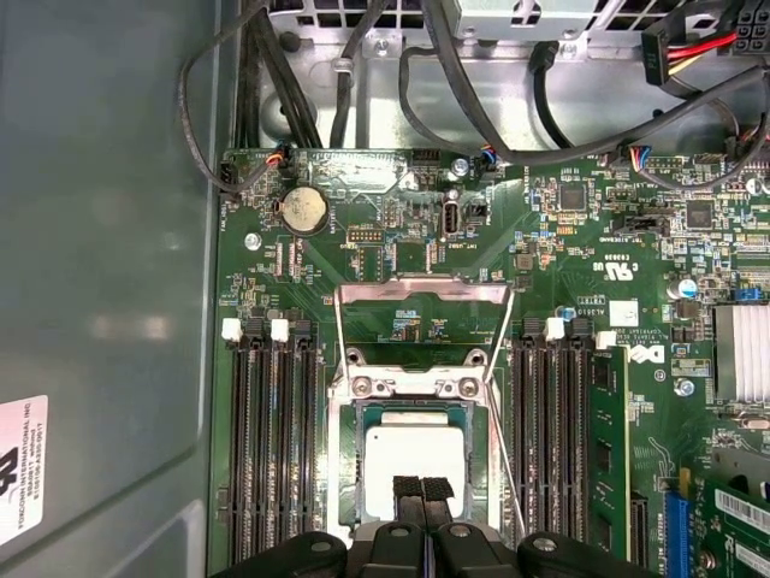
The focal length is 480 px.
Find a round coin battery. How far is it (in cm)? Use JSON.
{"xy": [303, 208], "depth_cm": 21.3}
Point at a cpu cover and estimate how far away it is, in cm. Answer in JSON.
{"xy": [421, 288], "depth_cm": 20.9}
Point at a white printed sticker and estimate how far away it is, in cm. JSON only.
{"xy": [18, 463], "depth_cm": 10.4}
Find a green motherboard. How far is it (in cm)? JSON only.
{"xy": [566, 241], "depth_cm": 21.7}
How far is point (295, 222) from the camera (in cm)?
21.2
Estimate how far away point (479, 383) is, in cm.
20.6
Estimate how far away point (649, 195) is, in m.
0.22
